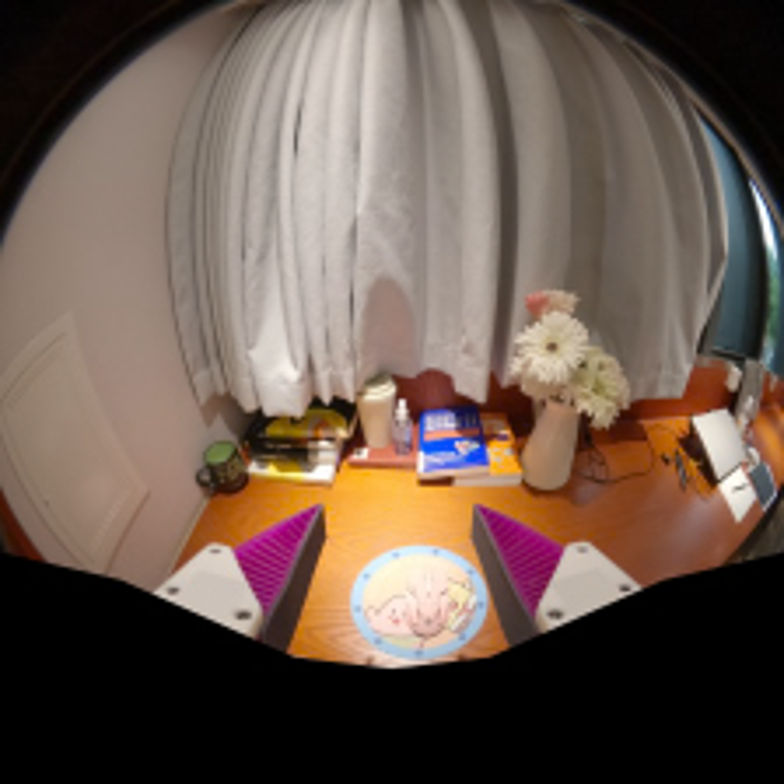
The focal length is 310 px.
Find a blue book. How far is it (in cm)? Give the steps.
Location: (449, 439)
Opposite edges: (421, 442), (484, 442)
Apparent size = 484 − 421 = 63 px
Actual size ≈ 13.8 cm
Depth = focal length × actual size / apparent size = 310 × 13.8 / 63 = 67.9 cm
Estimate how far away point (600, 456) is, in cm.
62.9
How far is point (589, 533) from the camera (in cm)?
45.7
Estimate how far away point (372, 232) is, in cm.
43.5
